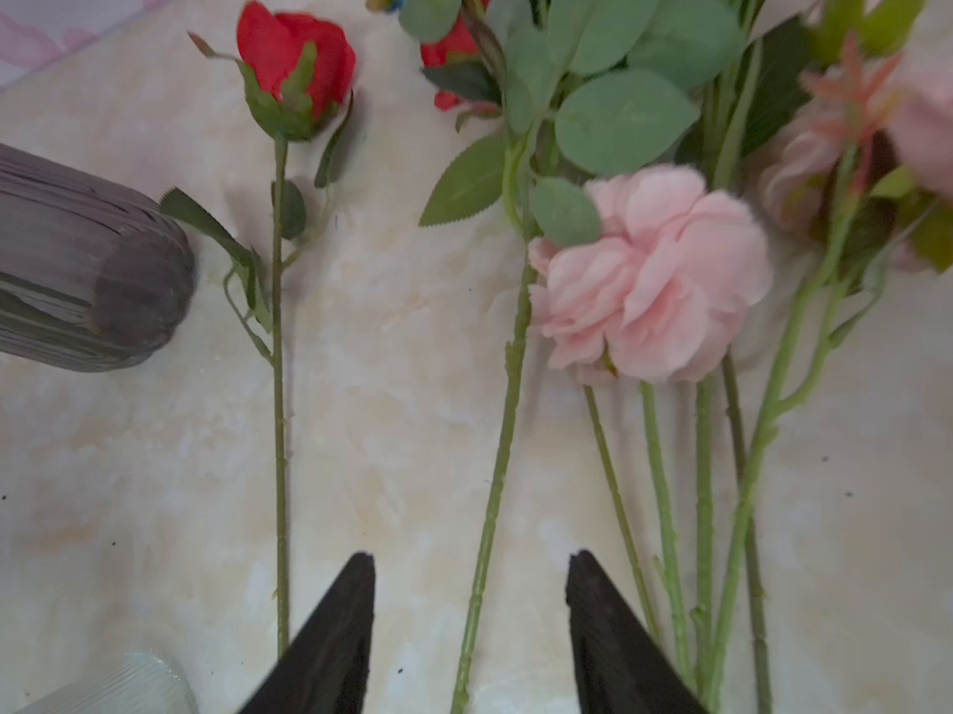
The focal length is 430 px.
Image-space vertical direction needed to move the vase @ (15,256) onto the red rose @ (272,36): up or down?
Up.
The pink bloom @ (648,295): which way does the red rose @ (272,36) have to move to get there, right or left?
Right.
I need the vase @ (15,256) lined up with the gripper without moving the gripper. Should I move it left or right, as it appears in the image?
Right.
